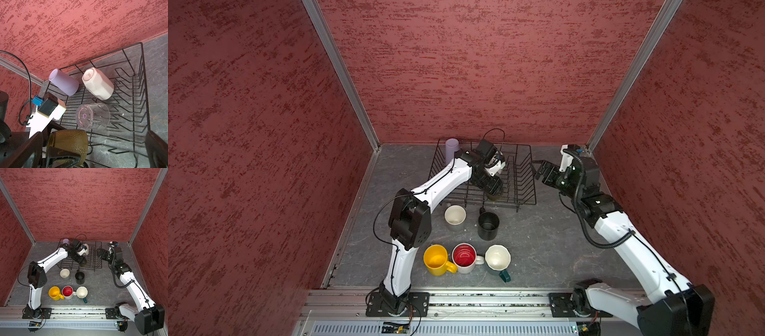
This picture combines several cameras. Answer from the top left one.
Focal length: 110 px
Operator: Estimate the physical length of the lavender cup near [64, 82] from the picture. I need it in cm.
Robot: 14.3
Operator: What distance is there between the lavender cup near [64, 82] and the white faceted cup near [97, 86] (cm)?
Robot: 19.5
